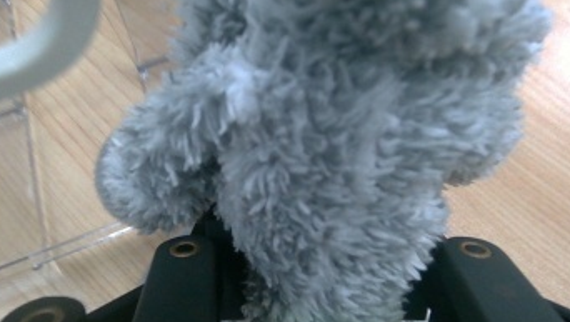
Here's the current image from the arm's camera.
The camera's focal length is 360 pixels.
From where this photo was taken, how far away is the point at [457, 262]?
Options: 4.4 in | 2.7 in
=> 2.7 in
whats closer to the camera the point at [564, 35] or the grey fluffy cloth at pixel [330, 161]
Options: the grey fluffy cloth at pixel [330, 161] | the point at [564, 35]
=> the grey fluffy cloth at pixel [330, 161]
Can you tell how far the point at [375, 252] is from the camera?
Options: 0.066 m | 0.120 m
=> 0.066 m
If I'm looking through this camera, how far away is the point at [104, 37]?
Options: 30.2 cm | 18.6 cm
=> 18.6 cm
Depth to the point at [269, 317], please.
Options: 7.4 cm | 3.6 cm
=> 7.4 cm
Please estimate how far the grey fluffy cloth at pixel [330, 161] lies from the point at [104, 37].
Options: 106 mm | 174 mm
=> 174 mm
